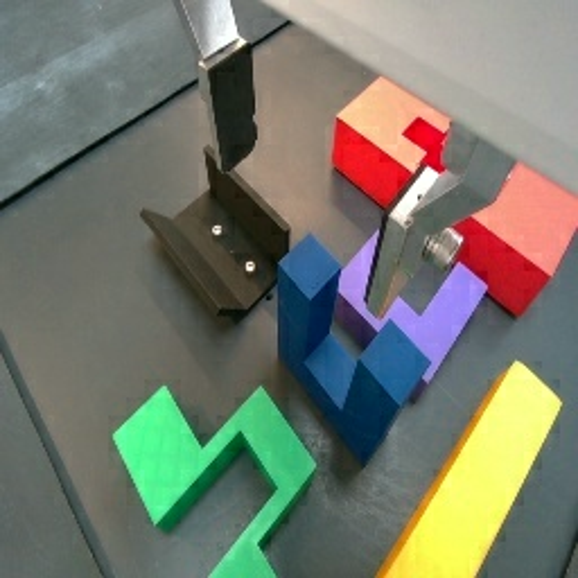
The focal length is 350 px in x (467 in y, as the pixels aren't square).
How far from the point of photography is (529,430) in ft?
0.811

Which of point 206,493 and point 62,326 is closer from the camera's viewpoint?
point 206,493

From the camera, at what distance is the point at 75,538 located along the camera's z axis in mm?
241

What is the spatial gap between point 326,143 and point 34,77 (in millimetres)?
342

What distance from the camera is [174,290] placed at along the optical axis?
1.125 feet

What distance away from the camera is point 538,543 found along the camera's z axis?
0.251 m

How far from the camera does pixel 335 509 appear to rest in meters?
0.260

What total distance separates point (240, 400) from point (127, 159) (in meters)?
0.275

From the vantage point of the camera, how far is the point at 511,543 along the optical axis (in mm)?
250

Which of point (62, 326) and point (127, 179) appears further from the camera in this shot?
point (127, 179)

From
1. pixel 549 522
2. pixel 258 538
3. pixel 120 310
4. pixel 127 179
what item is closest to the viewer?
pixel 258 538

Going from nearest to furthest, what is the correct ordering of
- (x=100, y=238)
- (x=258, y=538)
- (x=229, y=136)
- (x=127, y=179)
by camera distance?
(x=229, y=136)
(x=258, y=538)
(x=100, y=238)
(x=127, y=179)

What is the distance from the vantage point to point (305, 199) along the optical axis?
396 millimetres

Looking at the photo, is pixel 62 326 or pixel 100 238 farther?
pixel 100 238

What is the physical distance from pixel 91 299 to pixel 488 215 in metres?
0.375

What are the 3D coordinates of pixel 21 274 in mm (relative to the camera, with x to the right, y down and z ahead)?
(-263, -11, 351)

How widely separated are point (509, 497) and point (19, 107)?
1.762 feet

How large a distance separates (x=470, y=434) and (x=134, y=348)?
0.278 meters

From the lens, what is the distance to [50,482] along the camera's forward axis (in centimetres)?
25.6

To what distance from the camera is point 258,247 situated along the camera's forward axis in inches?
14.15

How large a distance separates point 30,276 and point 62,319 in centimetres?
5.9

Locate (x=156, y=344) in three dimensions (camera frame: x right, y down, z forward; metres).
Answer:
(-0.114, 0.038, 0.318)

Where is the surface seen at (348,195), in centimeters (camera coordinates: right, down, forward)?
(7.5, -7.9, 39.9)
